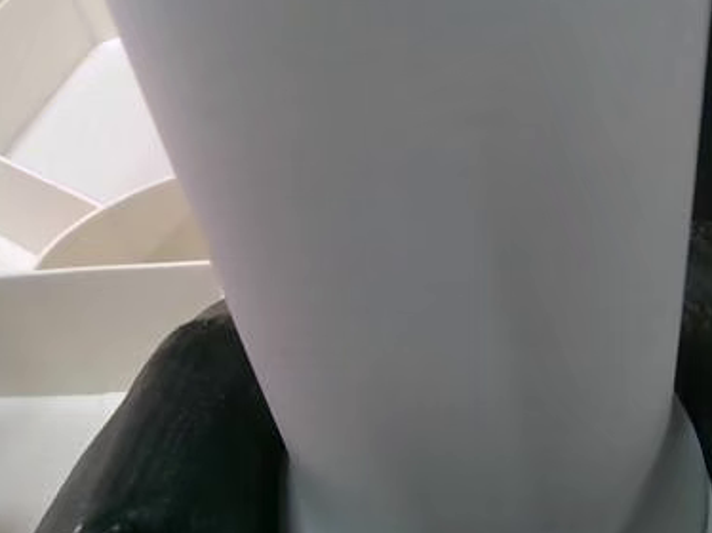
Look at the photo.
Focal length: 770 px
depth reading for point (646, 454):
6.2 cm.
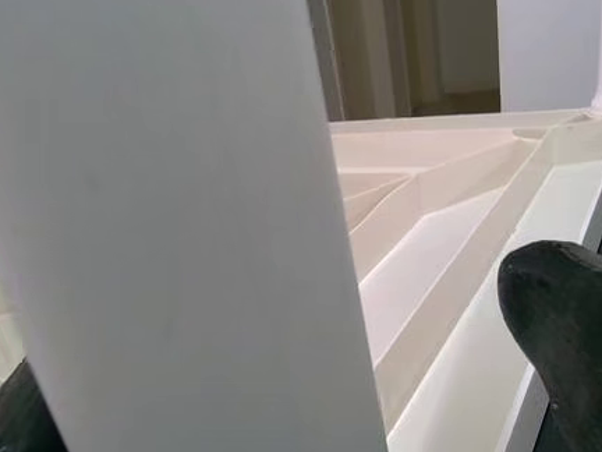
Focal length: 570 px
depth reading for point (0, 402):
6.4 cm.
